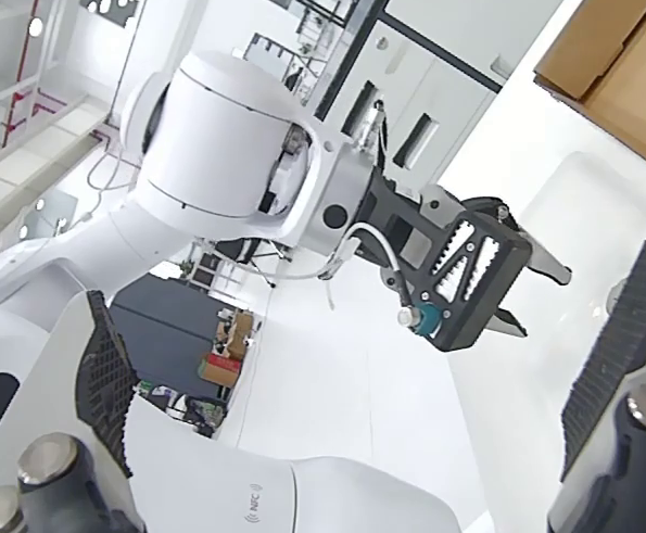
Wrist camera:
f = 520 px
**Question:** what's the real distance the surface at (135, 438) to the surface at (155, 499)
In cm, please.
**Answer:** 6 cm

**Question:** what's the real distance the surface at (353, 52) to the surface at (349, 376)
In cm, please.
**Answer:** 241 cm

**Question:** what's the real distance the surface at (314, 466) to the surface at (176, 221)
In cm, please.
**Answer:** 33 cm

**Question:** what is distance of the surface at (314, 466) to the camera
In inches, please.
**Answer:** 21 in

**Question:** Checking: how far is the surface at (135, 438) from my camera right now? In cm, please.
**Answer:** 47 cm

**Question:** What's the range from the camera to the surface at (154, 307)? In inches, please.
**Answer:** 210 in

